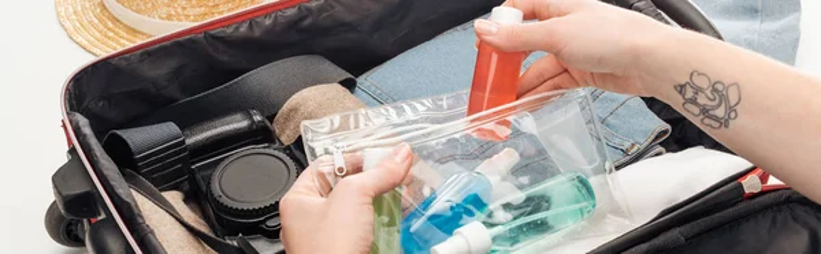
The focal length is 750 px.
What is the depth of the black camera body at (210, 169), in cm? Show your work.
Edge pixels: (117, 129), (277, 237)
Real span ≈ 15.7 cm
Span in the image = sqrt((277 - 117)^2 + (237 - 129)^2) = 193 px
Depth = focal length * real span / span in the image = 750 * 15.7 / 193 = 61.0 cm
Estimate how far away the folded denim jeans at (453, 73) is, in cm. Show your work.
Edge pixels: (363, 73), (666, 151)
Real span ≈ 31.3 cm
Span in the image = sqrt((666 - 363)^2 + (151 - 73)^2) = 313 px
Depth = focal length * real span / span in the image = 750 * 31.3 / 313 = 75.0 cm
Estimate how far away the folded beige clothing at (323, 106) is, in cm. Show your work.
Edge pixels: (274, 129), (350, 91)
Real span ≈ 7.8 cm
Span in the image = sqrt((350 - 274)^2 + (129 - 91)^2) = 85 px
Depth = focal length * real span / span in the image = 750 * 7.8 / 85 = 68.8 cm
